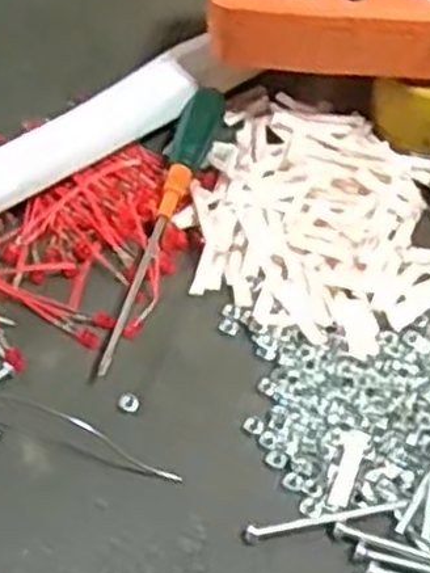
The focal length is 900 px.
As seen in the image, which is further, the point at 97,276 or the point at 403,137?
the point at 403,137

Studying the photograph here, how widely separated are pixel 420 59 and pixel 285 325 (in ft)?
0.403

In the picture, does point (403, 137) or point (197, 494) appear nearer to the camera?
point (197, 494)

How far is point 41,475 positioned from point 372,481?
4.48 inches

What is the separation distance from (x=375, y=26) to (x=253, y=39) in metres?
0.050

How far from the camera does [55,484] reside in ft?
0.999

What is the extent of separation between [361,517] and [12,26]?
0.298 metres

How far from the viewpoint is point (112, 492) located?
1.003 feet

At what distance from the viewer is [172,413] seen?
326 millimetres

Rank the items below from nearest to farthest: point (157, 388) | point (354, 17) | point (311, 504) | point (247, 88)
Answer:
point (311, 504), point (157, 388), point (354, 17), point (247, 88)

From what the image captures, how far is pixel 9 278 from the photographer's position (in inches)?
13.69

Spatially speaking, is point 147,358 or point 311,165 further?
point 311,165

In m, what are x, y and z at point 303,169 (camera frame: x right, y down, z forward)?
(0.038, -0.050, 0.390)

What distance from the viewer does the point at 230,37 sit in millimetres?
377

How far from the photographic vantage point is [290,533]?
295 mm

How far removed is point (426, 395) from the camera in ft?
1.071

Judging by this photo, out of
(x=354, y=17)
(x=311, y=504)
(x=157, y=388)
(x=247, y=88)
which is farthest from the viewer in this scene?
(x=247, y=88)

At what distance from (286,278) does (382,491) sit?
9.5 cm

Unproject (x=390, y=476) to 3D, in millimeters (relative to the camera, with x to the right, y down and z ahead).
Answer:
(60, 65, 307)

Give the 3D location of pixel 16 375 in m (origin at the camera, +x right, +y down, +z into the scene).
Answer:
(-0.073, 0.033, 0.330)

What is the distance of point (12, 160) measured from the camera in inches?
14.03

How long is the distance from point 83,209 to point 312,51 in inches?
4.54

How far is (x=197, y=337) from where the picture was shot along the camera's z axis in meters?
0.348
